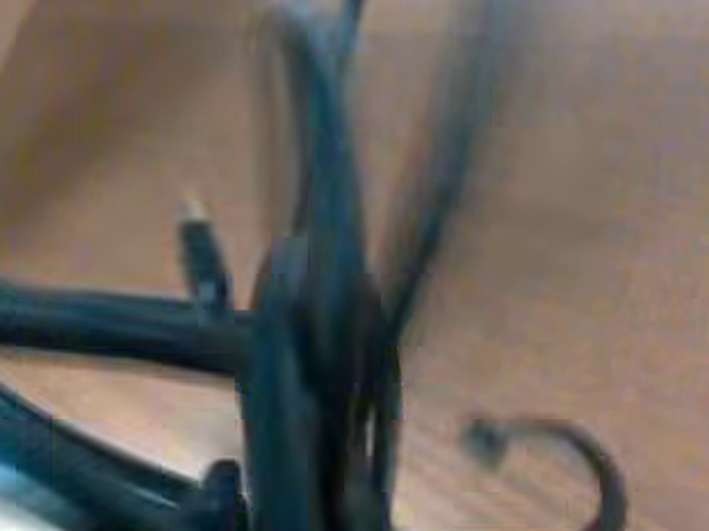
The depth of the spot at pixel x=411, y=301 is 44.1 cm.
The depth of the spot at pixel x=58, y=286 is 66.7 cm.
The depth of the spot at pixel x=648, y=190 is 38.4 cm.
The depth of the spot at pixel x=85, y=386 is 58.9 cm.
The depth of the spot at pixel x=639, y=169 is 39.1 cm.
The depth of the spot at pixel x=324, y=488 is 8.5 cm.
